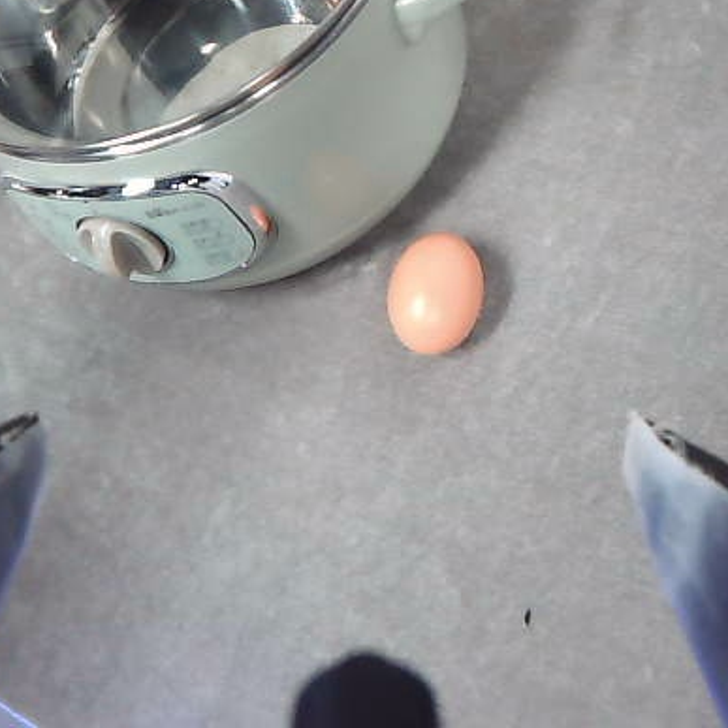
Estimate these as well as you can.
With the camera unmoved, the horizontal direction the pot at (192,32) must move in to be centred is right.
Horizontal move in the image needed to bring the brown-orange egg to the pot at (192,32): left.
